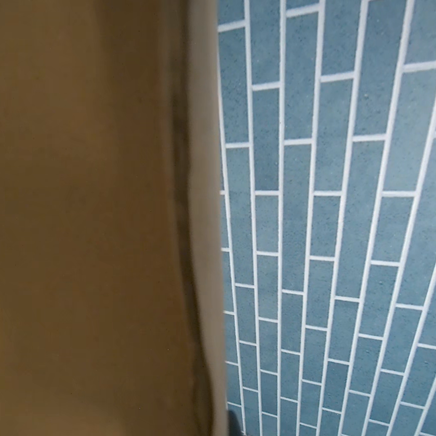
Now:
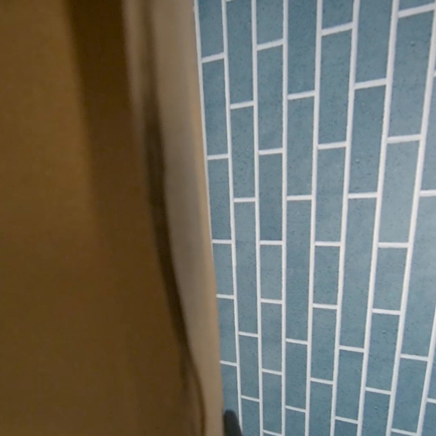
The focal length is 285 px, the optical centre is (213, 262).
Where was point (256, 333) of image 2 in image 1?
[253, 285]
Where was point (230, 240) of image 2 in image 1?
[223, 191]
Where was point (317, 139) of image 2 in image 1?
[320, 69]
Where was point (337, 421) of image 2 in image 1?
[330, 362]
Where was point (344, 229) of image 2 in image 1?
[346, 177]
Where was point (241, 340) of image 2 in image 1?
[237, 291]
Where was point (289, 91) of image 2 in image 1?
[288, 6]
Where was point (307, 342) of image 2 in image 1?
[303, 293]
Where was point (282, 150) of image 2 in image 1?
[279, 85]
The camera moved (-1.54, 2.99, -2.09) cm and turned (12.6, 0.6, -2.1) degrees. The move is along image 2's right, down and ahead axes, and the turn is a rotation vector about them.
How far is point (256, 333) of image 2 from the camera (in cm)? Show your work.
Match in image 1: (253, 285)
Lens distortion: small, but non-square pixels can throw off triangulation
Depth: about 49.7 cm
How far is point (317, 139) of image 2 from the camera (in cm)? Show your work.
Match in image 1: (320, 69)
Lens distortion: small, but non-square pixels can throw off triangulation
Depth: about 38.9 cm
